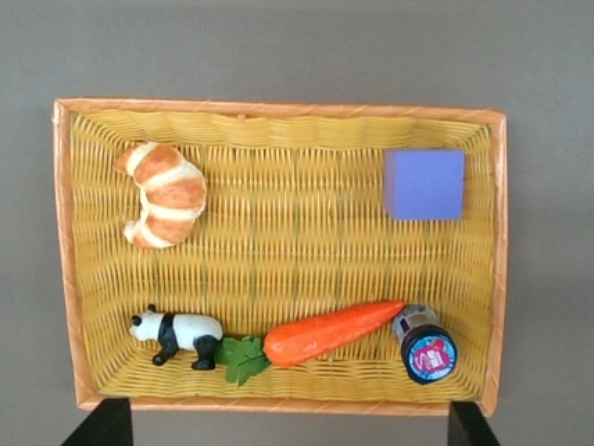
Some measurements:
How far into the scene is the point at (555, 291), counting from the camera in inches? 21.5
Point to the tray, then give the depth in inches. If it isn't there, say "N/A". (77, 252), 19.5 in
Locate the purple cube and estimate the distance from the camera (inches). If it isn't there, say "N/A". (425, 184), 18.4 in
Where in the image can you see a toy panda? If it isn't there, say "N/A". (176, 334)
Need depth of the point at (322, 64) from the camera. (in inches) 20.6
Find the depth of the carrot. (in inches)
If it isn't there, say "N/A". 20.6
